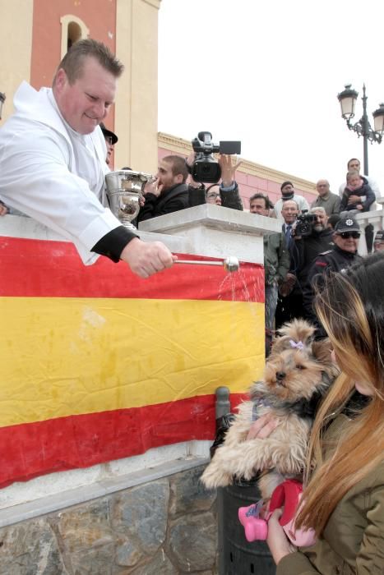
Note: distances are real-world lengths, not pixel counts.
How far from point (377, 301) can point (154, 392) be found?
5.49 feet

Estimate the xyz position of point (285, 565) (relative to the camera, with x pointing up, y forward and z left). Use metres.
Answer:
(-0.71, 1.26, -0.24)

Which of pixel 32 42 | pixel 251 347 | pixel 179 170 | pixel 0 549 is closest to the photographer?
pixel 0 549

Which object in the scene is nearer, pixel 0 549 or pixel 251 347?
pixel 0 549

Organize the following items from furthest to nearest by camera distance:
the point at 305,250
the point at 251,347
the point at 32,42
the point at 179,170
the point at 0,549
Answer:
the point at 32,42 > the point at 305,250 > the point at 179,170 > the point at 251,347 > the point at 0,549

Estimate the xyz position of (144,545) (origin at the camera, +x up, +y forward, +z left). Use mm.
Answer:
(-1284, 2441, 237)

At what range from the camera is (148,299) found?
259cm

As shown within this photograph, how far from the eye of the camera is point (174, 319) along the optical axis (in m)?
2.71

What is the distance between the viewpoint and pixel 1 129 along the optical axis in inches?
84.4

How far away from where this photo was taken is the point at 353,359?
1.17m

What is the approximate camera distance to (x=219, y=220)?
9.32 feet

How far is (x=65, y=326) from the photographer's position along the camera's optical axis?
7.42 ft

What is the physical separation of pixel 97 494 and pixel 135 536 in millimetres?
333

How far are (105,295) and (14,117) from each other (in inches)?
35.8

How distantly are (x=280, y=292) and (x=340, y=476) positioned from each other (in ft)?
13.3

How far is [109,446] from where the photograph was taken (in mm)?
2400

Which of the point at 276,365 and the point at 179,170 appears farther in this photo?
the point at 179,170

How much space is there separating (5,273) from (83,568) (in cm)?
137

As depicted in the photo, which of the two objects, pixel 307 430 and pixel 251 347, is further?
pixel 251 347

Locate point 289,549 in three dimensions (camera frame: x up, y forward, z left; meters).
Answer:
(-0.73, 1.37, -0.27)

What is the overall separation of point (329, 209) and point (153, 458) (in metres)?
6.03

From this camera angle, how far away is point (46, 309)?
220cm

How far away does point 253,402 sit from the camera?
2.28 metres
